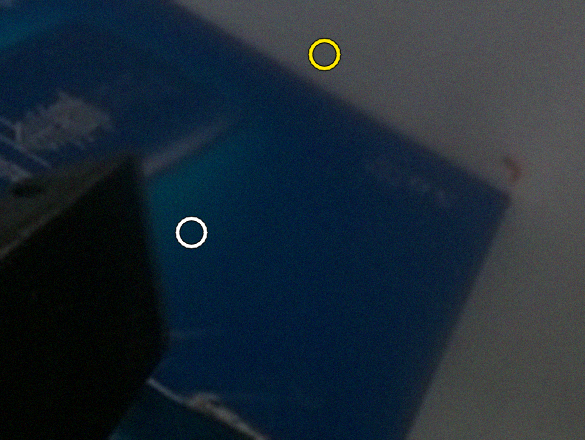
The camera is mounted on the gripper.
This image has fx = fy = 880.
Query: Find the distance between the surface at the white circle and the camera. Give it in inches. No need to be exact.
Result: 10
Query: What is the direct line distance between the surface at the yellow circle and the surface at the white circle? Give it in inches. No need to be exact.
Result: 5
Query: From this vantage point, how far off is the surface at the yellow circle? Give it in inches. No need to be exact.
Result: 13
